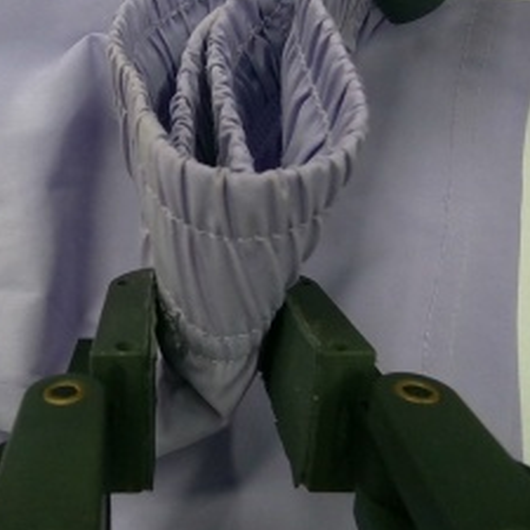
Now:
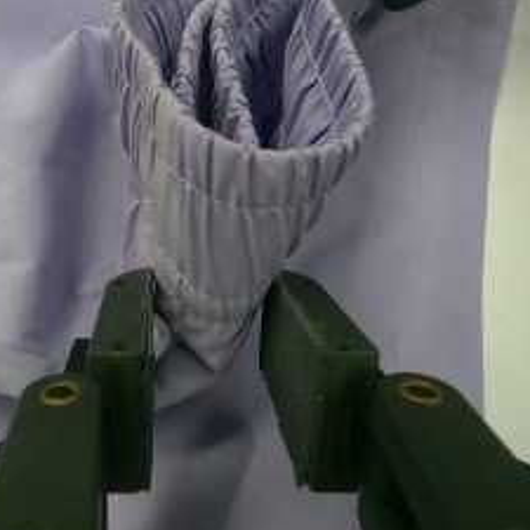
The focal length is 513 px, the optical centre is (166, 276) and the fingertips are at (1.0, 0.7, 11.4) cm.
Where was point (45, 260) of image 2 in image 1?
[53, 288]
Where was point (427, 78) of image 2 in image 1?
[456, 91]
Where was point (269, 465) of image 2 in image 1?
[276, 495]
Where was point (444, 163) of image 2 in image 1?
[474, 181]
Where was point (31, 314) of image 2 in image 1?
[38, 347]
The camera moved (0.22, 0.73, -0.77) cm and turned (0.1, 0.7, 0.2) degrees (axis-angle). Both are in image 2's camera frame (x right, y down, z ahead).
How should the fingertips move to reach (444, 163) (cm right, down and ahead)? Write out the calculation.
In image 1: (474, 181)
Lens distortion: small
Without the rotation = (474, 181) rotated by (-0.1, -0.7, -0.2) degrees = (465, 182)
Parallax in x = 465 - 444 = 21 px
Pixels from centre = 465 - 166 = 299 px
Depth = (focal length * move right - pixels from centre * move ahead) / parallax = (513 * 0.22 - 299 * (-0.77)) / 21 = (112.86 - (-230.23)) / 21 = 343.09 / 21 = 16.3 cm
Right of the camera = (x - centre x) * depth / focal length = (444 - 166) * 16.3 / 513 = 8.8 cm
Down from the camera = (y - centre y) * depth / focal length = (163 - 276) * 16.3 / 513 = -3.6 cm
Offset = (right, down, depth) - fingertips = (8.8, -3.6, 16.3) - (1.0, 0.7, 11.4) = (7.8, -4.3, 4.9) cm
Would the fingertips close on that exact spot? no
